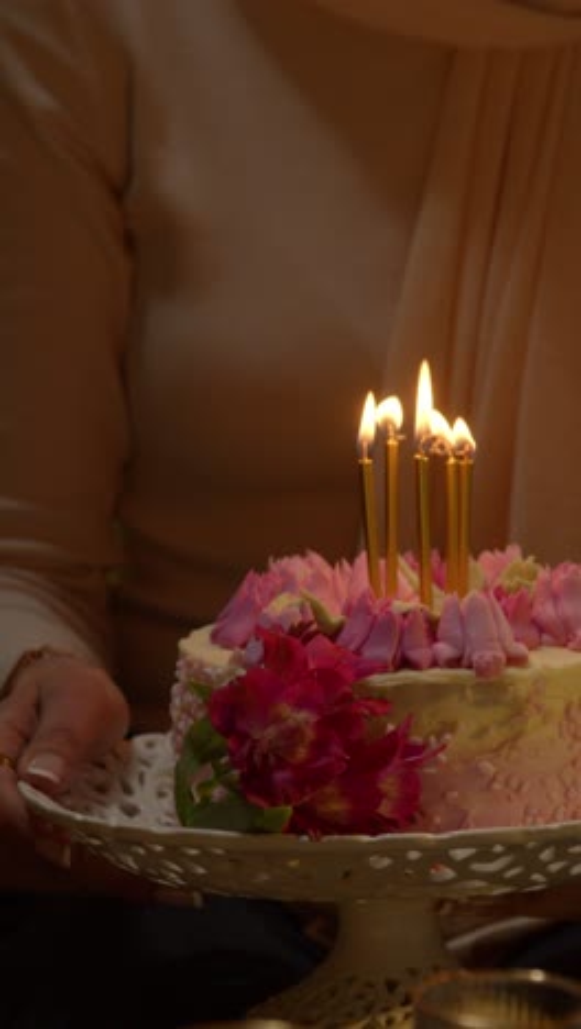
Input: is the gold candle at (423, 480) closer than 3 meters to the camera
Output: yes
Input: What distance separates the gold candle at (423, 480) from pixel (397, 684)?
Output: Somewhere around 0.1 meters.
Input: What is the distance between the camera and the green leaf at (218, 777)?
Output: 1.2 meters or so.
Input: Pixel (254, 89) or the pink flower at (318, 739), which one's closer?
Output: the pink flower at (318, 739)
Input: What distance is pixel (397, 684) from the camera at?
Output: Close to 1.2 meters.
